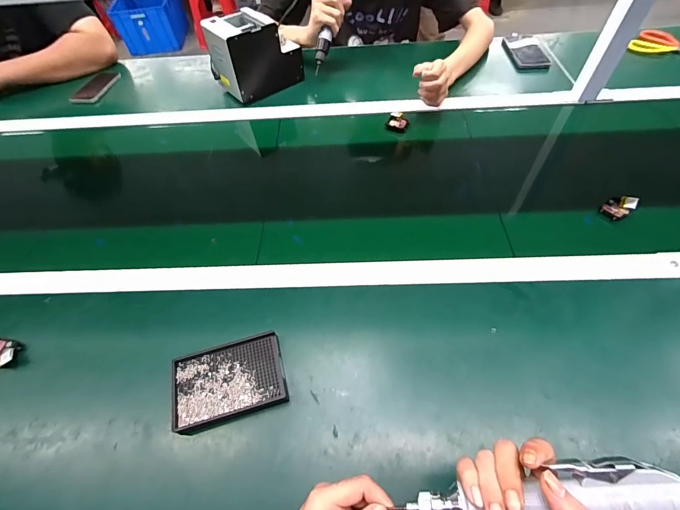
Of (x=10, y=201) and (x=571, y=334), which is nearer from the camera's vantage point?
(x=571, y=334)

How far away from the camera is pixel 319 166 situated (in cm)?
104.1

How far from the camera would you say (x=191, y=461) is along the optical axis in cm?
39.2

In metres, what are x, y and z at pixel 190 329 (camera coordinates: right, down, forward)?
(-0.210, 0.105, 0.475)

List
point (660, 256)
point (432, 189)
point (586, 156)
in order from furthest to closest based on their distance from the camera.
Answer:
point (586, 156) → point (432, 189) → point (660, 256)

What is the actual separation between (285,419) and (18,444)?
0.323 meters

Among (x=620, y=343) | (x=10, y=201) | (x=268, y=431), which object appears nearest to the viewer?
(x=268, y=431)

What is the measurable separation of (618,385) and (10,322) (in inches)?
32.83

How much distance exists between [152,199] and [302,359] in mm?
1077

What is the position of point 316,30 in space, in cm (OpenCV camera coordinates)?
(-5.5, -51.6, 77.8)

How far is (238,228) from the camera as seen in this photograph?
57.9 cm

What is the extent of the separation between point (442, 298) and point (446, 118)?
1.580 ft

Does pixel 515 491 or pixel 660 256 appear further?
pixel 660 256

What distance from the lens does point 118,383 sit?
0.450 metres

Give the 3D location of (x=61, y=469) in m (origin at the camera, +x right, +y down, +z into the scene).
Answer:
(-0.324, 0.250, 0.395)

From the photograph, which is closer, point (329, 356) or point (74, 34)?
point (329, 356)

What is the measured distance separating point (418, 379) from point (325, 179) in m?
0.720

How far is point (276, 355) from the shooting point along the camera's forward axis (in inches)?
17.28

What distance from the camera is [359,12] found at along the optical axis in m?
0.973

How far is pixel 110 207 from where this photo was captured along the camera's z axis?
1.177 meters

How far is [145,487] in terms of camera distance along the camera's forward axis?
1.249ft

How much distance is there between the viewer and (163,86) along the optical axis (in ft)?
3.143

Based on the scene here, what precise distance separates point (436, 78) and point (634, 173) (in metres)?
0.524
